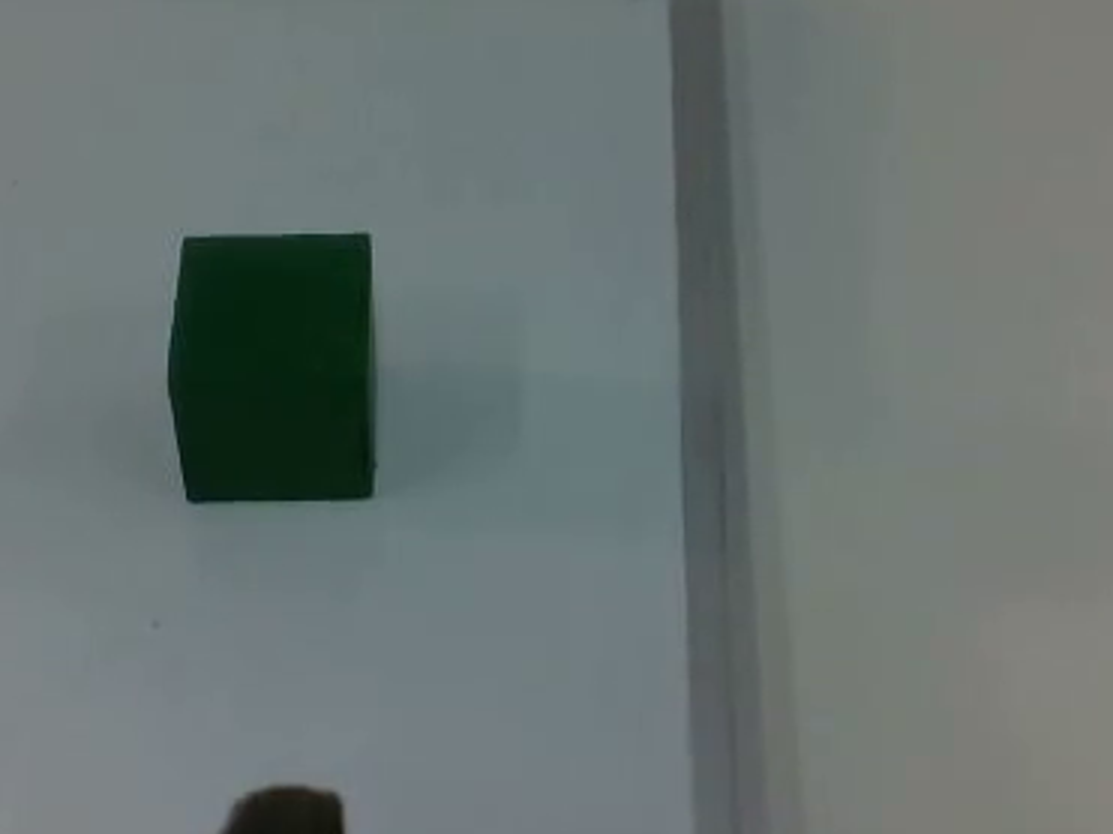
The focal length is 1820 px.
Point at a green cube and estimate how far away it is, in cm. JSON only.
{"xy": [268, 364], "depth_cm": 43.5}
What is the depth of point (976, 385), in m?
0.492
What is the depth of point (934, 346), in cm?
50.2
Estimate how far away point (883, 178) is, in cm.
54.8
